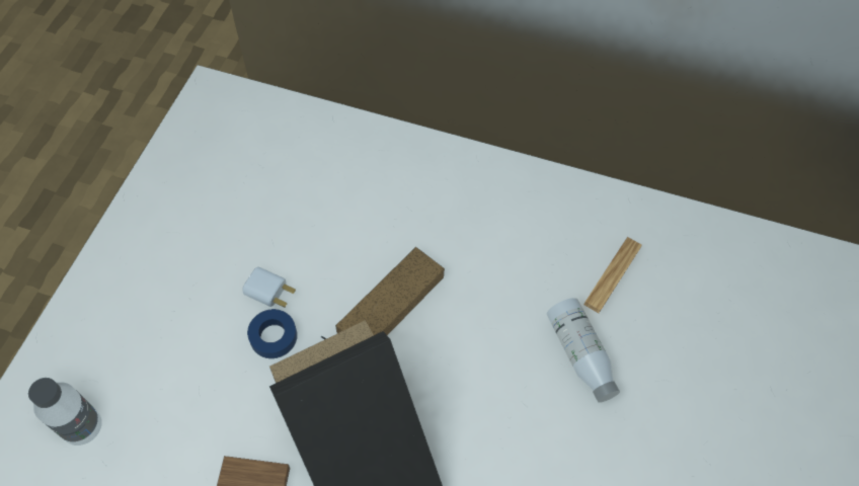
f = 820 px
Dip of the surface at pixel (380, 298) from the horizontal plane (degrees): 0 degrees
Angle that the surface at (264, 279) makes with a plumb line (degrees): 89 degrees
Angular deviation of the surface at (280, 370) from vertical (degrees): 90 degrees
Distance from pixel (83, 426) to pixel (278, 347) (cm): 23.6 cm
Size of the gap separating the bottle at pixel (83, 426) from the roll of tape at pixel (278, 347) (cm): 19.4 cm
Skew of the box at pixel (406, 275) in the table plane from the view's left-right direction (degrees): 49 degrees
